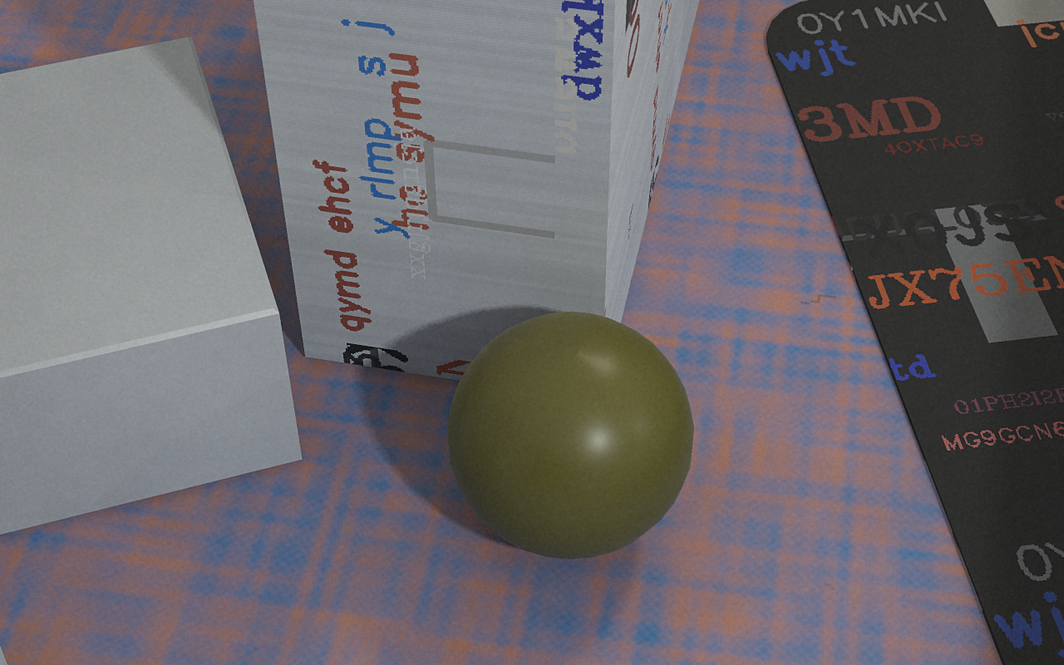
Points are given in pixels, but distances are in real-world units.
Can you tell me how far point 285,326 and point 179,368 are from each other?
0.175 feet

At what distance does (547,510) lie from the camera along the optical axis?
294 mm

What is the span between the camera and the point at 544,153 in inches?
11.85

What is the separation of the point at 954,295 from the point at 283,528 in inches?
5.62

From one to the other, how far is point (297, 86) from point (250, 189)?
89mm

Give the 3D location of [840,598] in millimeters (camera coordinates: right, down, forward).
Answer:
(54, 47, 313)

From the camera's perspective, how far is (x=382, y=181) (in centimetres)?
31.4

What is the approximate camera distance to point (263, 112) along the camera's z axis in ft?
1.329

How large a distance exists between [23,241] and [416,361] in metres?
0.077

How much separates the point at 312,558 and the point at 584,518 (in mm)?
55

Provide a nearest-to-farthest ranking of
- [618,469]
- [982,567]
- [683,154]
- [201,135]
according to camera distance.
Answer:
[618,469] < [982,567] < [201,135] < [683,154]

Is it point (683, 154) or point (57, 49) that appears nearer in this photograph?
point (683, 154)

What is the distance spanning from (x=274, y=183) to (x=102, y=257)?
79mm

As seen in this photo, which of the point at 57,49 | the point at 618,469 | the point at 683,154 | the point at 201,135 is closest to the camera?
the point at 618,469

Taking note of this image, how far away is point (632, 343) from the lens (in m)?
0.301

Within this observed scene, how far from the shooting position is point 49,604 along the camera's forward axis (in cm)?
31.4

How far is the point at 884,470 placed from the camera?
13.11 inches

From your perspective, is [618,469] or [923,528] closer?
[618,469]

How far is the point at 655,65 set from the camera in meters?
0.351

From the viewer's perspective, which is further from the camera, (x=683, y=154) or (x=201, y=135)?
(x=683, y=154)

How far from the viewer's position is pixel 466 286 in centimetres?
32.8

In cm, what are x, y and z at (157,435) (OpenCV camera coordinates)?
(-6.7, 1.8, 31.8)

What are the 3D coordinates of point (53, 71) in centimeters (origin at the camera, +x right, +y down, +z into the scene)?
(-9.4, -5.1, 35.0)
